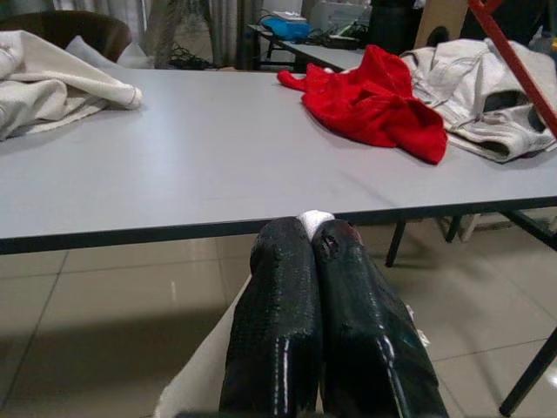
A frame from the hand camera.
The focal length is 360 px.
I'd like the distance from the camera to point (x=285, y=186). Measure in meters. Approximately 0.383 metres.
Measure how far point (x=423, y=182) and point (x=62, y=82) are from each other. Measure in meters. About 0.494 metres apart.
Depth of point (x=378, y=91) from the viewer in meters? 0.538 metres or so.
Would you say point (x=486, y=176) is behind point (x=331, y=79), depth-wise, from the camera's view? no
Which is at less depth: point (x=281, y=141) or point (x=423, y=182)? It looks like point (x=423, y=182) is nearer.
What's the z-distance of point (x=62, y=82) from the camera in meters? Maybe 0.486 metres.
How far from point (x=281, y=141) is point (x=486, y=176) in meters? Best guess: 0.268 metres.
